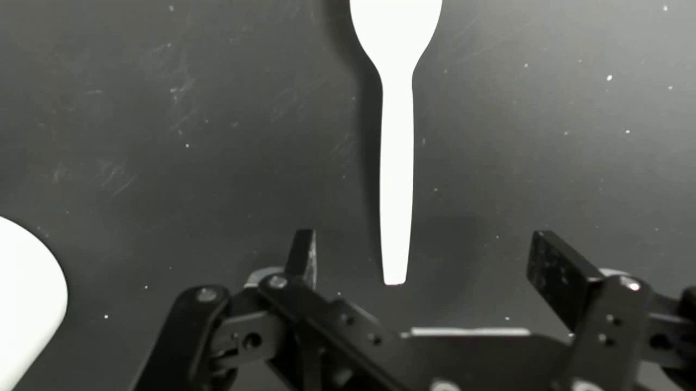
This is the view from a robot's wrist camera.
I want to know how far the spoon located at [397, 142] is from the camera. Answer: 161 mm.
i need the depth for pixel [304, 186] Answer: 165 mm.
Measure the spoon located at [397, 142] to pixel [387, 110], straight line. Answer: 13 mm.
